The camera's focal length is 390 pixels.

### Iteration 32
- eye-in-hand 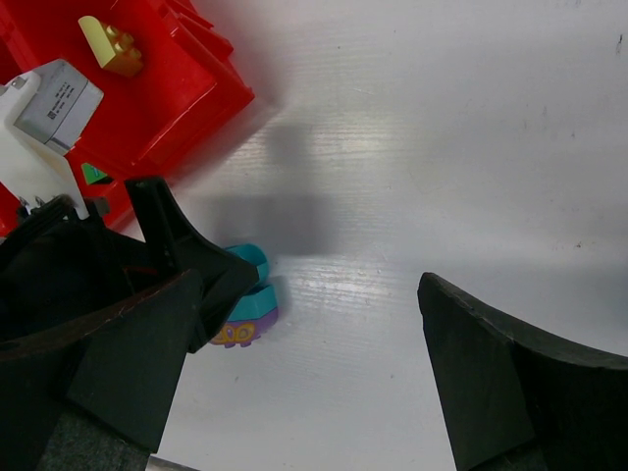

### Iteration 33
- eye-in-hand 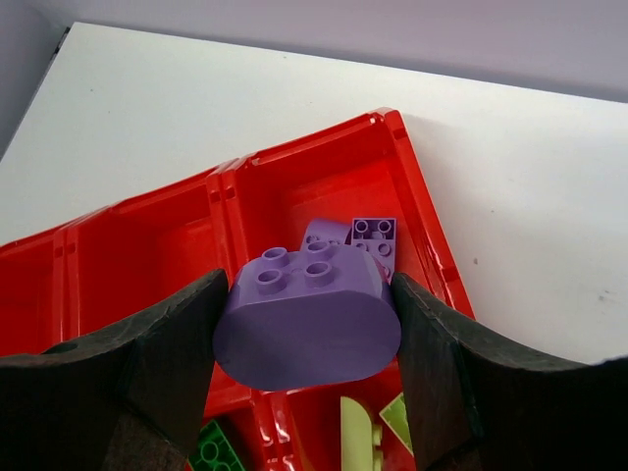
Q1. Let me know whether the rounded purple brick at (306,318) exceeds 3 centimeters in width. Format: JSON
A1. {"value": true}

